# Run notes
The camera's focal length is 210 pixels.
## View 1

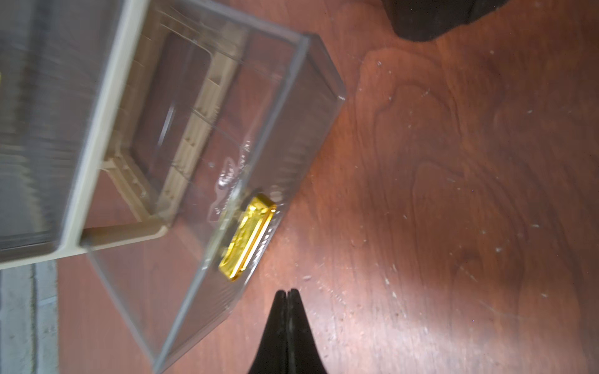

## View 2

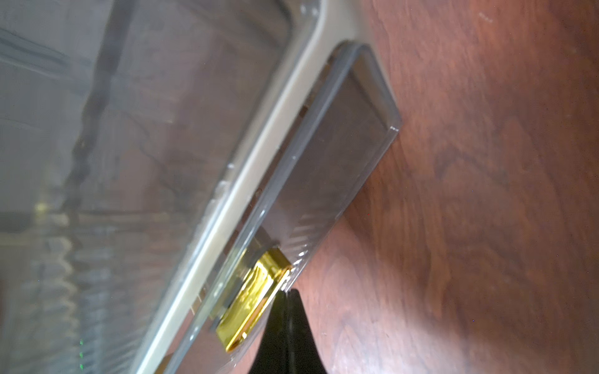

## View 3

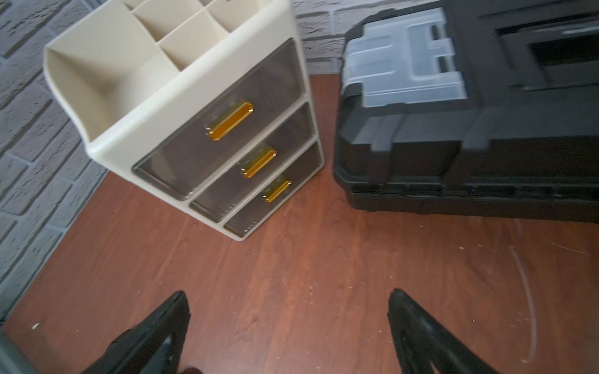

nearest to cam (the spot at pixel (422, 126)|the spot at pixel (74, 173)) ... the spot at pixel (422, 126)
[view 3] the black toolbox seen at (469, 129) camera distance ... 6.5 in
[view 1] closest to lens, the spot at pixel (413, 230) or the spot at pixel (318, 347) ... the spot at pixel (413, 230)
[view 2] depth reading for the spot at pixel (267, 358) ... 2.4 in
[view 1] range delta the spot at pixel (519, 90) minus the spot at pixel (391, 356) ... -0.9 in
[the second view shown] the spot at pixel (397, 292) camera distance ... 4.3 in
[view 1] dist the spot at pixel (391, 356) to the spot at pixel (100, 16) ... 10.0 in
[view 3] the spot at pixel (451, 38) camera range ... 8.3 in
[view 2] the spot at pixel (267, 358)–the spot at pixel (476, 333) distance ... 3.8 in
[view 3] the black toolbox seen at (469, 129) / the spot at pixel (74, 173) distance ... 32.4 in
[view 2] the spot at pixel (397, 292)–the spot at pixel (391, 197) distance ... 1.8 in
